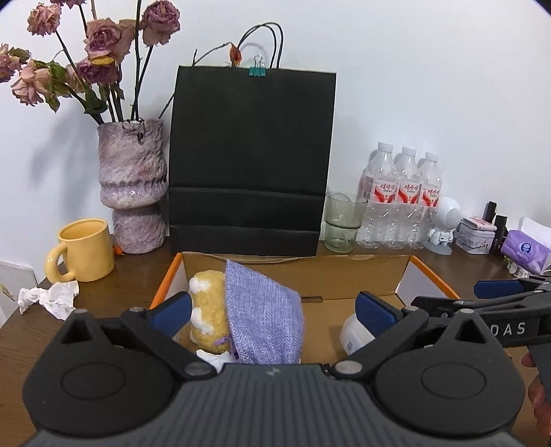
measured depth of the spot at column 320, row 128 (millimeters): 369
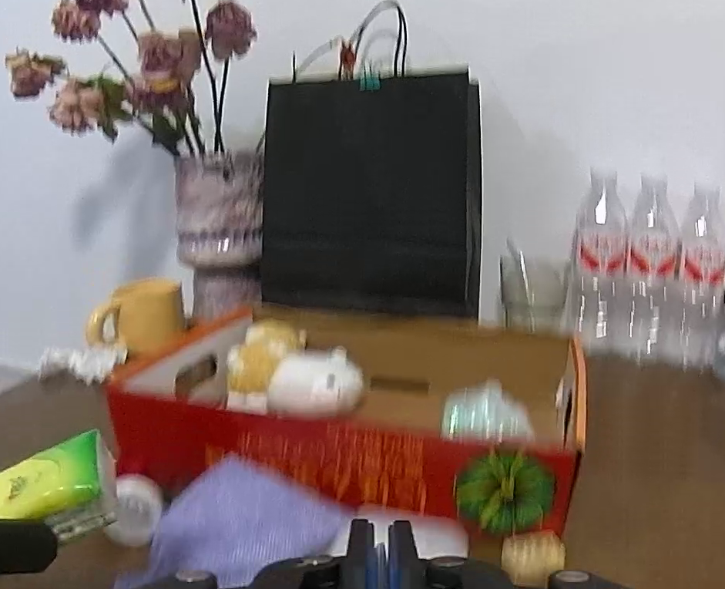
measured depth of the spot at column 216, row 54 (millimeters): 620
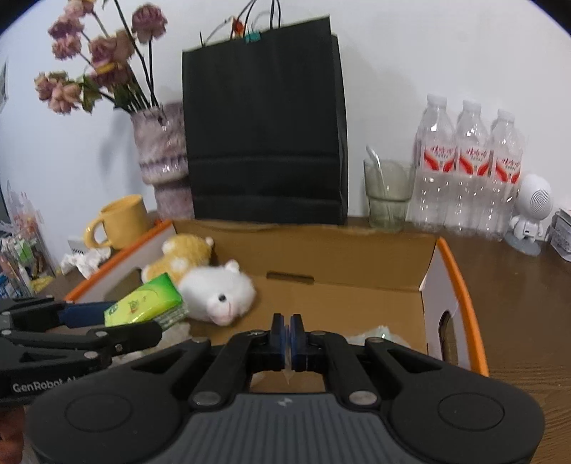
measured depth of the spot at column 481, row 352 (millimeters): 116
